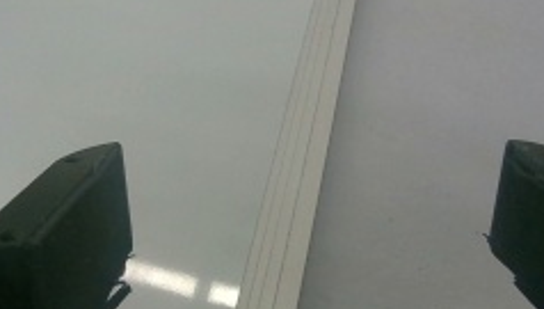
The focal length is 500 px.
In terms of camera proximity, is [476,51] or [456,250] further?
[476,51]

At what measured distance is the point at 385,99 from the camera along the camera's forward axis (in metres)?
0.192

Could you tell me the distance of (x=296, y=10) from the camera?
0.716 feet

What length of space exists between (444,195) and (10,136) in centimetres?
15.6

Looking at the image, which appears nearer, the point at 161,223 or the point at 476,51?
the point at 161,223

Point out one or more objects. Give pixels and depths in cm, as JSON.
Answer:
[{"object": "frame strip", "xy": [312, 165], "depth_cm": 16.6}]

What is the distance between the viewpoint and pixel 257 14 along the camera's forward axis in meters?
0.216

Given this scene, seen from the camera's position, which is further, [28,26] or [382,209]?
[28,26]

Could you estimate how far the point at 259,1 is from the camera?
0.221 meters

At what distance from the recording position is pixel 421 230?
0.162 m

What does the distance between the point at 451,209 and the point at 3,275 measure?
0.461 feet

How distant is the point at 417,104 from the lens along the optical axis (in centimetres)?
19.1

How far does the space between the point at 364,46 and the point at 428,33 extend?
3.0 cm

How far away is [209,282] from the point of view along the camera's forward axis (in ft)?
0.498

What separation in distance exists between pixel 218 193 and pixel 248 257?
0.092ft

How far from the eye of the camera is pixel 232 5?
0.719ft

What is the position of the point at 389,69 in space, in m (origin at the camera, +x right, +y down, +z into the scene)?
(0.047, -0.034, 0.200)

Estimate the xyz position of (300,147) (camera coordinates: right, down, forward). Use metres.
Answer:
(0.010, -0.002, 0.171)
